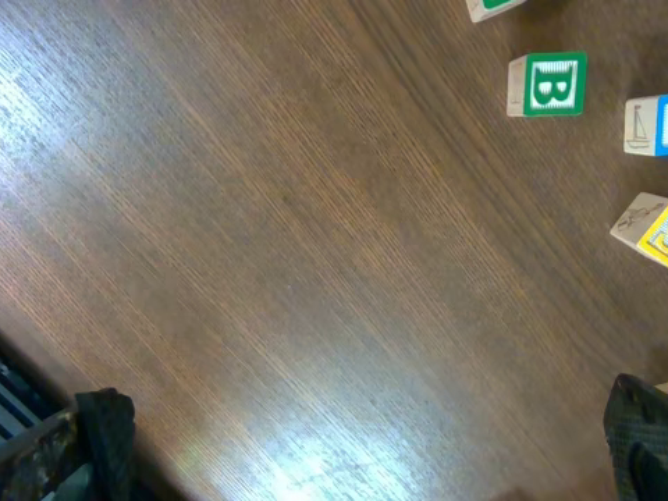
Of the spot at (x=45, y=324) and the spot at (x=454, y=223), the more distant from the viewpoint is the spot at (x=45, y=324).
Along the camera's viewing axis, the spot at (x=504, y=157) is 10.3 inches out.
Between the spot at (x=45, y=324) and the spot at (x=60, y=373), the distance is 1.5 inches.
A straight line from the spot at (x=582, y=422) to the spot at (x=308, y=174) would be 10.0 inches long.
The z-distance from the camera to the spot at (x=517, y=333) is 11.5 inches.
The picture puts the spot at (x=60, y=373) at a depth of 13.1 inches.
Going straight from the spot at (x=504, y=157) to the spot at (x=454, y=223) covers 1.9 inches.
